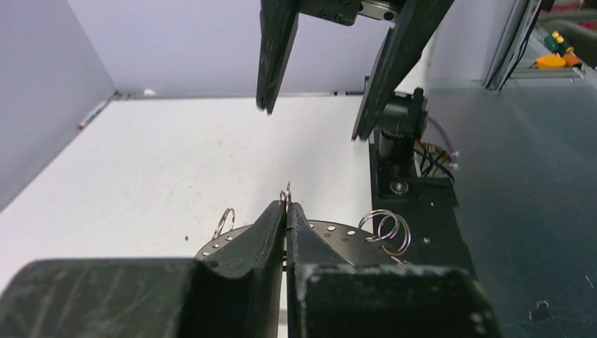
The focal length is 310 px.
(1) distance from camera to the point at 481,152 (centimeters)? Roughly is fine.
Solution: 57cm from the camera.
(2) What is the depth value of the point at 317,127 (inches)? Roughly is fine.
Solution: It's roughly 27in from the lens.
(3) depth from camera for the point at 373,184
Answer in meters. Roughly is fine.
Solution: The point at 373,184 sits about 0.54m away.
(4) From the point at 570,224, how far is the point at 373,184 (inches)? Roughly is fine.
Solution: About 12in.
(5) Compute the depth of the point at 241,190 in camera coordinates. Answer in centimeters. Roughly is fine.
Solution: Its depth is about 57cm.
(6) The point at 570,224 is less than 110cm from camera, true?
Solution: Yes.
